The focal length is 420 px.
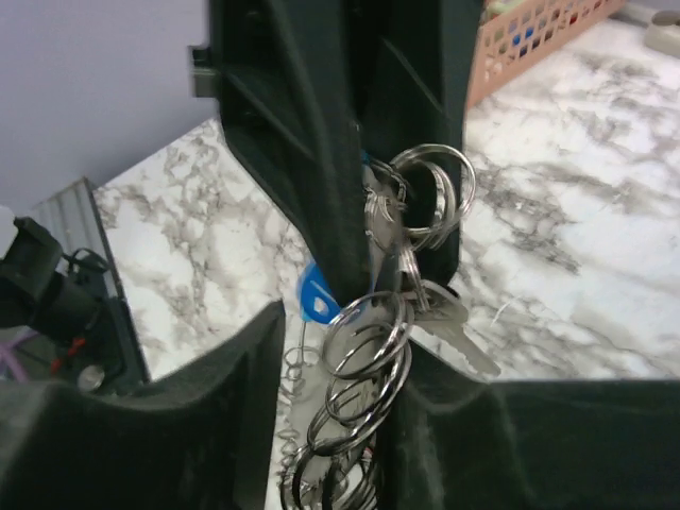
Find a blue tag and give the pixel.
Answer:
(317, 295)

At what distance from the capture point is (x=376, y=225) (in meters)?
0.12

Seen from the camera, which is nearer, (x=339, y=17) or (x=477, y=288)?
(x=339, y=17)

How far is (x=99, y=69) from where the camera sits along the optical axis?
0.59m

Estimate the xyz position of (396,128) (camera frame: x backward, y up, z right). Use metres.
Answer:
(-0.126, 0.039, 0.017)

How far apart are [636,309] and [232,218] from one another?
1.403ft

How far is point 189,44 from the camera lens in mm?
622

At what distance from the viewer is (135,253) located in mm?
534

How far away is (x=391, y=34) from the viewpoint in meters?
0.13

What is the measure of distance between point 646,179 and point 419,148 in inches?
15.32

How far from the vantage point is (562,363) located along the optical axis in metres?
0.32

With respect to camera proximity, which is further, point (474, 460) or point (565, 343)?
point (565, 343)

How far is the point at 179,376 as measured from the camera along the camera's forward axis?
0.08 m

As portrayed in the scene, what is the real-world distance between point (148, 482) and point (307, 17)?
9.3cm

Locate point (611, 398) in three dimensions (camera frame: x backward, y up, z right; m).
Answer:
(-0.034, -0.012, 0.022)

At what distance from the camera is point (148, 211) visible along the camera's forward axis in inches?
22.66

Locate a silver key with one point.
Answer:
[452, 324]

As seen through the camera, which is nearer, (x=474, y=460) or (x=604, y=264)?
(x=474, y=460)

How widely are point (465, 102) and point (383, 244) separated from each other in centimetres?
4.4
